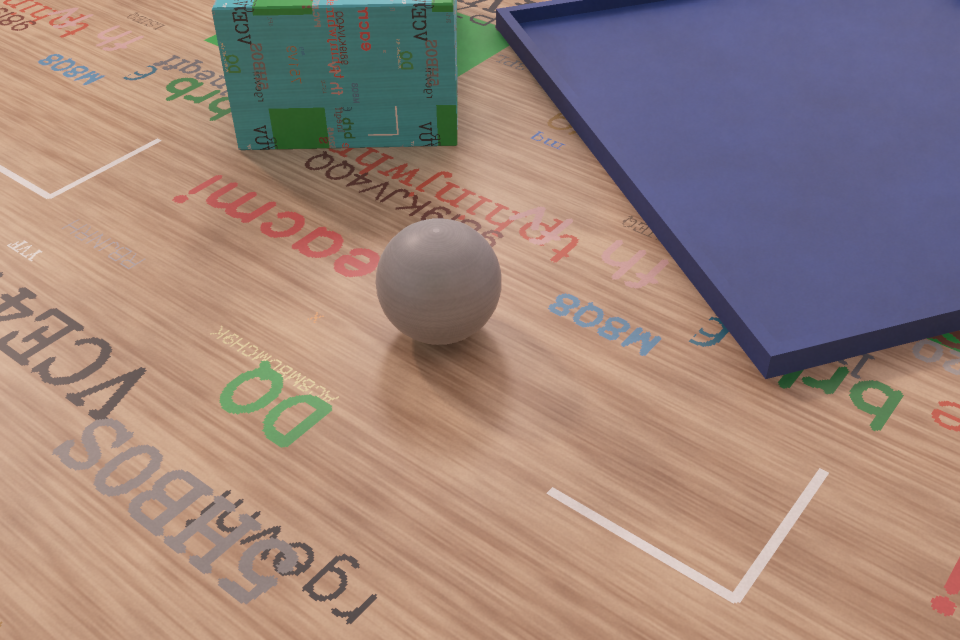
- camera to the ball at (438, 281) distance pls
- 0.326 metres
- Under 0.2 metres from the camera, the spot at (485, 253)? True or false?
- false
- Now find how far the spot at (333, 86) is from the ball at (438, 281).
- 0.145 metres
